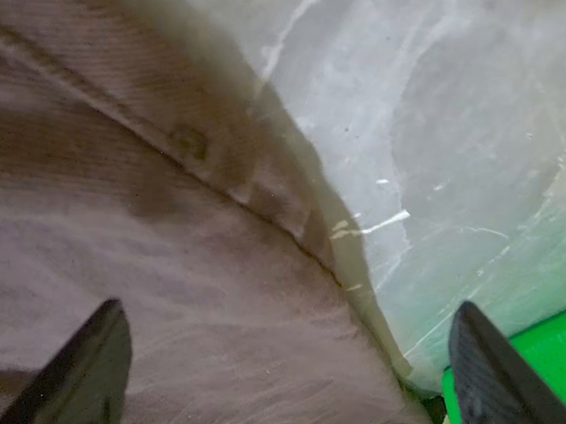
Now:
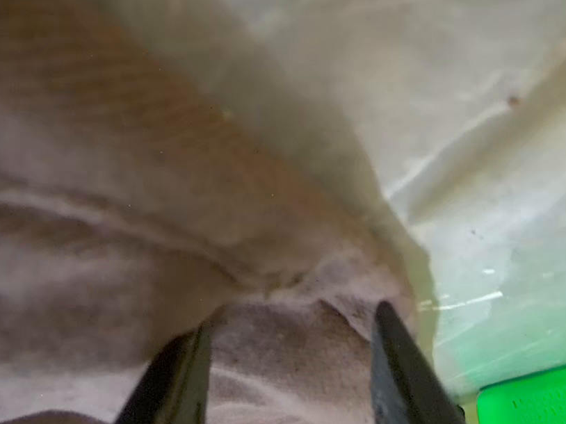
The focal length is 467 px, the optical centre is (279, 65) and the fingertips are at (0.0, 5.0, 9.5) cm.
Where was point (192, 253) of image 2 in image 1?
[97, 109]
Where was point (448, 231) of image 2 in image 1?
[325, 128]
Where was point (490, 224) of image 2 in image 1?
[358, 120]
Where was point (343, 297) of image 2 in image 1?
[258, 189]
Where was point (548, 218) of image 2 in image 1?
[406, 115]
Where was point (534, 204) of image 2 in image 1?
[384, 98]
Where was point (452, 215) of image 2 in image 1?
[321, 109]
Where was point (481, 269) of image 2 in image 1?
[375, 178]
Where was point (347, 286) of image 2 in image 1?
[255, 178]
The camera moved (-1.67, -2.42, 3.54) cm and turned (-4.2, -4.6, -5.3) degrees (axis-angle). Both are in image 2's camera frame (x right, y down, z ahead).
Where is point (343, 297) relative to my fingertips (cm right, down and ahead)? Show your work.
Match in image 1: (258, 189)
Lens distortion: small
Without the rotation = (258, 189) rotated by (4.2, 4.6, 5.3) degrees = (286, 152)
Shift in y = 152 - 297 = -145 px
Pixels from centre = 152 - 65 = 87 px
Depth = (focal length * move down - pixels from centre * move ahead) / shift = (467 * (-2.42) - 87 * 3.54) / (-145) = (-1130.14 - 307.98) / (-145) = -1438.12 / (-145) = 9.9 cm
Right of the camera: about 1.4 cm
Down from the camera: about 4.6 cm
From the fingertips = (right, down, depth) - fingertips = (1.4, 4.6, 9.9) - (0.0, 5.0, 9.5) = (1.4, -0.4, 0.4) cm
Would the fingertips close on that exact spot? maybe
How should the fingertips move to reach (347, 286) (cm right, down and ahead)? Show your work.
Match in image 1: (255, 178)
Lens distortion: small
Without the rotation = (255, 178) rotated by (4.2, 4.6, 5.3) degrees = (284, 141)
Shift in y = 141 - 286 = -145 px
Pixels from centre = 141 - 65 = 76 px
Depth = (focal length * move down - pixels from centre * move ahead) / shift = (467 * (-2.42) - 76 * 3.54) / (-145) = (-1130.14 - 269.04) / (-145) = -1399.18 / (-145) = 9.6 cm
Right of the camera: about 1.4 cm
Down from the camera: about 4.3 cm
From the fingertips = (right, down, depth) - fingertips = (1.4, 4.3, 9.6) - (0.0, 5.0, 9.5) = (1.4, -0.7, 0.1) cm
Would the fingertips close on that exact spot? yes
